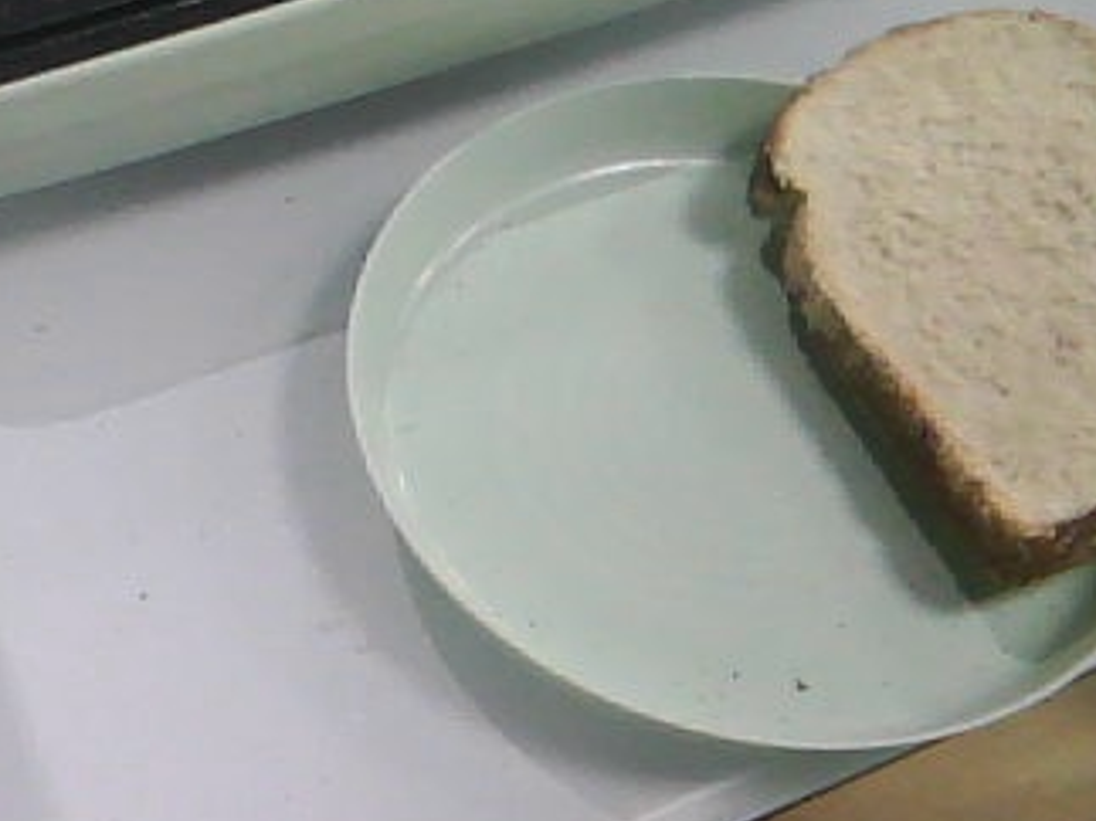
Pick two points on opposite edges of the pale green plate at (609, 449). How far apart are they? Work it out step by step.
True size: about 17.3 cm
Edge pixels: (457, 152), (945, 731)
Apparent size = sqrt((945 - 457)^2 + (731 - 152)^2) = 757 px
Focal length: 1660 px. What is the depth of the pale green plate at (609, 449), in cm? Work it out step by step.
Distance from the camera = focal length * true size / apparent size = 1660 * 17.3 / 757 = 37.9 cm
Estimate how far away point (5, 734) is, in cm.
34.2
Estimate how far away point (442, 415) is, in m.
0.377
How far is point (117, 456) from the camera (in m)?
0.375
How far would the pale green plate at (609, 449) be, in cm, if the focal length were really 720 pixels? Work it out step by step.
Distance from the camera = focal length * true size / apparent size = 720 * 17.3 / 757 = 16.5 cm
